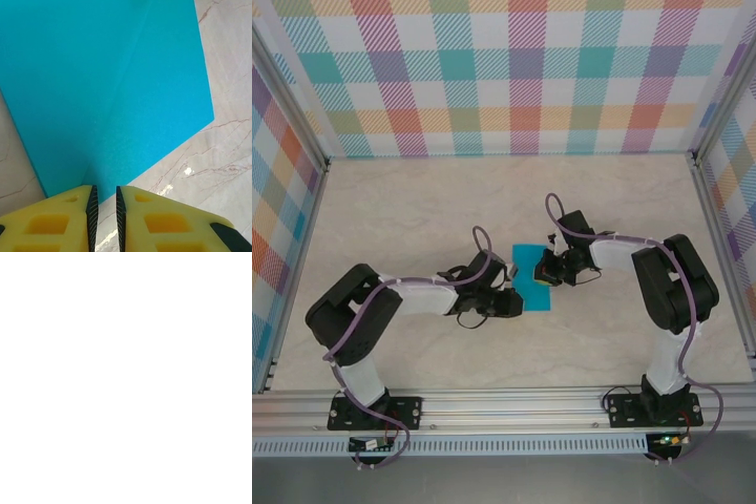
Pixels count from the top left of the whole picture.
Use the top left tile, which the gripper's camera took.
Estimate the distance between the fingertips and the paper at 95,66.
approximately 4.9 centimetres
